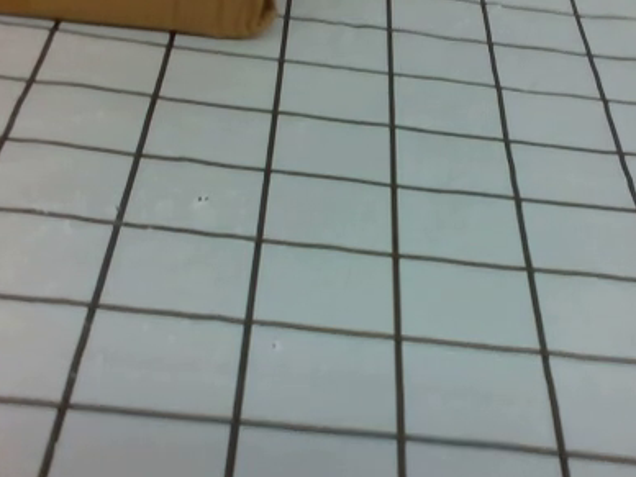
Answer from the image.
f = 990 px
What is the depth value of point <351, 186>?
around 379 mm

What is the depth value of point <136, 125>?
around 388 mm

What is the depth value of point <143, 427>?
around 281 mm

